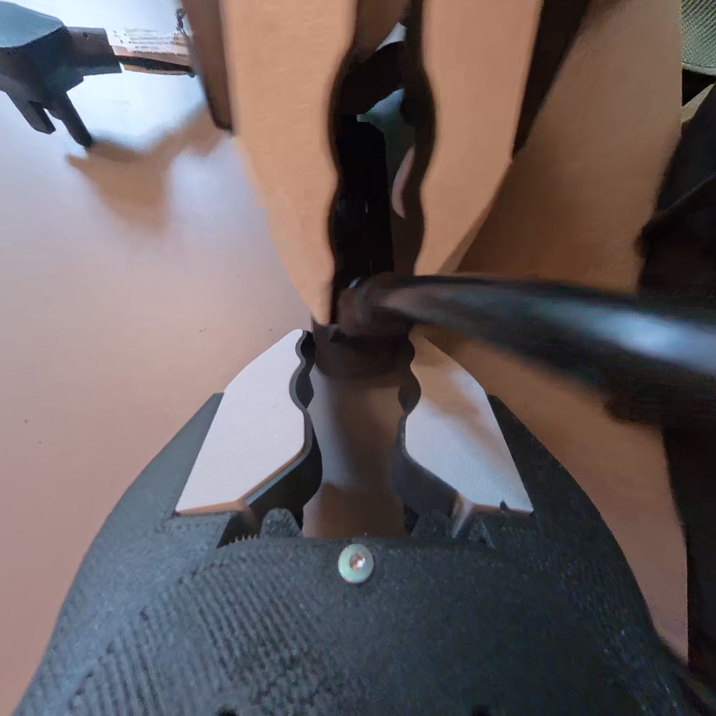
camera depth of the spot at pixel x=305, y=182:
7.6 centimeters.
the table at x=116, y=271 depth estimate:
15.2 centimeters.
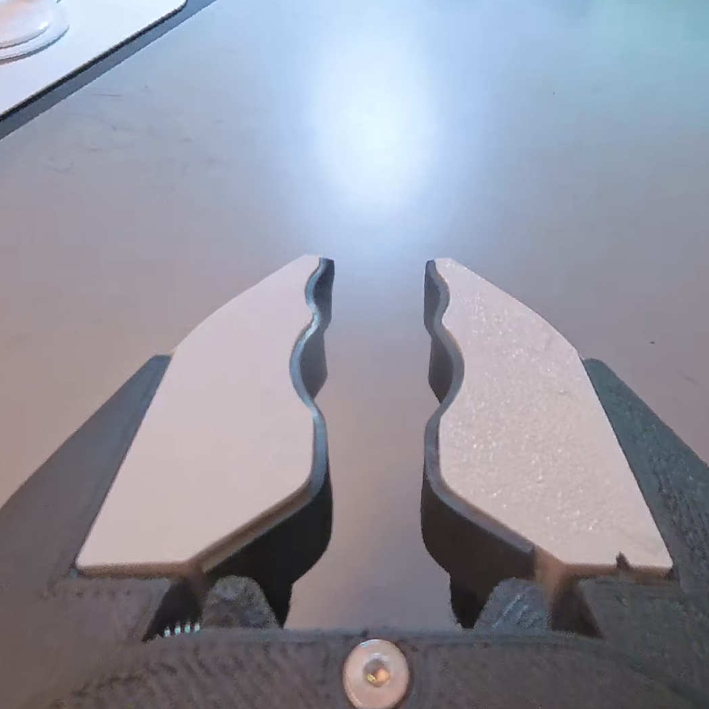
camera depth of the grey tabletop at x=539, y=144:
28.4 centimeters.
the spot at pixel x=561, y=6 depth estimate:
36.3 centimeters.
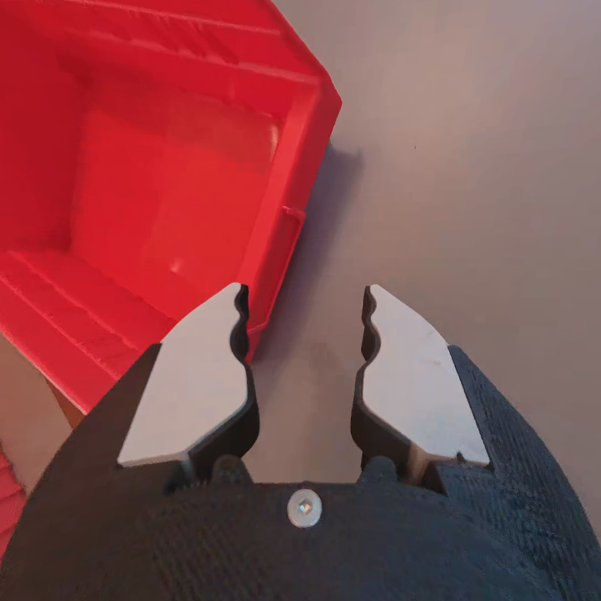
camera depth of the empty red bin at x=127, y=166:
28.3 centimeters.
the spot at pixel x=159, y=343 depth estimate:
9.1 centimeters.
